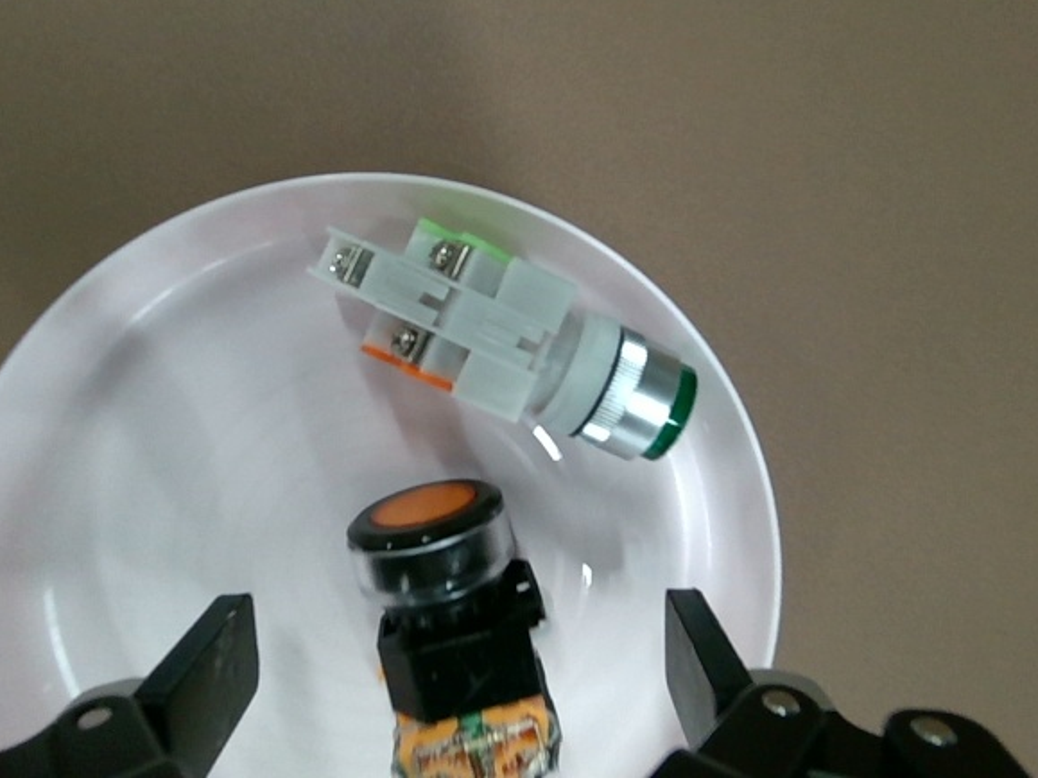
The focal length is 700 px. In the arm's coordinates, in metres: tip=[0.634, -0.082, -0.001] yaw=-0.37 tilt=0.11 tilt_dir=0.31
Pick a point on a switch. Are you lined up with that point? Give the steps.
Switch: pixel (438, 547)
Going straight down, the gripper lands at: (460, 602)
Error right in the image ≈ -0.005 m
Error up in the image ≈ 0.022 m
Image right, in the arm's axes = (cos(yaw), sin(yaw)) = (cos(-0.37), sin(-0.37)) = (0.932, -0.362)
Image up, in the arm's axes = (-sin(yaw), cos(yaw)) = (0.362, 0.932)
Move = error right × image right + error up × image up = -0.005 × (0.932, -0.362) + 0.022 × (0.362, 0.932) = (0.003, 0.022) m
New position = tip + move = (0.634, -0.082) + (0.003, 0.022) = (0.637, -0.060) m
Length of the move = √(0.003² + 0.022²) = 0.022 m
Lined up (within 0.02 m)? 0.022 ≥ 0.02, so no
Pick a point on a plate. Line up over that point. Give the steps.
Plate: pixel (90, 454)
Going straight down, the gripper lands at: (460, 602)
Error right in the image ≈ -0.085 m
Error up in the image ≈ 0.037 m
Image right, in the arm's axes = (cos(yaw), sin(yaw)) = (cos(-0.37), sin(-0.37)) = (0.932, -0.362)
Image up, in the arm's axes = (-sin(yaw), cos(yaw)) = (0.362, 0.932)
Move = error right × image right + error up × image up = -0.085 × (0.932, -0.362) + 0.037 × (0.362, 0.932) = (-0.066, 0.065) m
New position = tip + move = (0.634, -0.082) + (-0.066, 0.065) = (0.568, -0.017) m
Length of the move = √((-0.066)² + 0.065²) = 0.093 m
Lined up before the move (within 0.02 m)? 0.093 ≥ 0.02, so no
